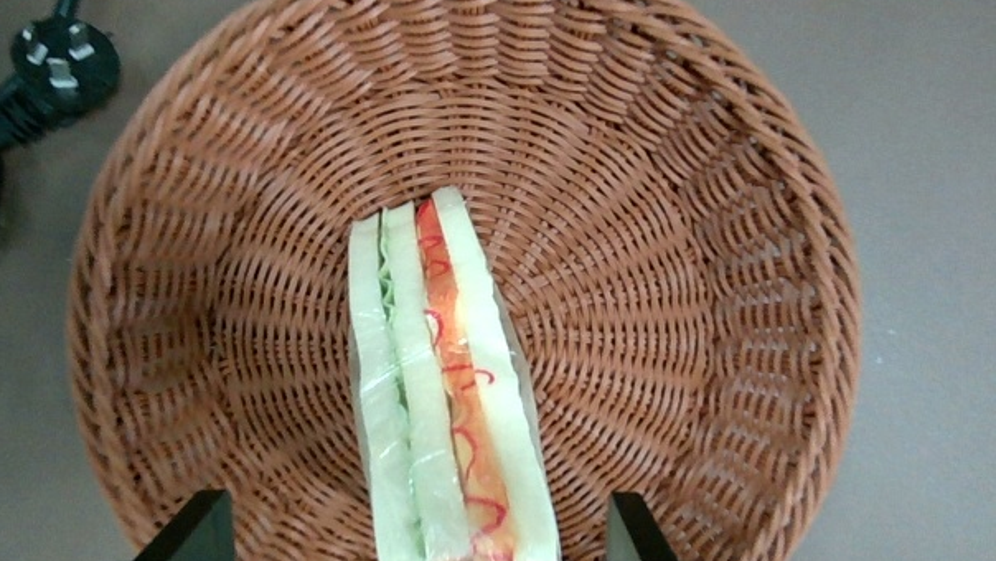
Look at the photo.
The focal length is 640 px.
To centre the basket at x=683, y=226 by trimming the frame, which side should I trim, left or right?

Left.

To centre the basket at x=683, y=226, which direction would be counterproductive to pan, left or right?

Left.

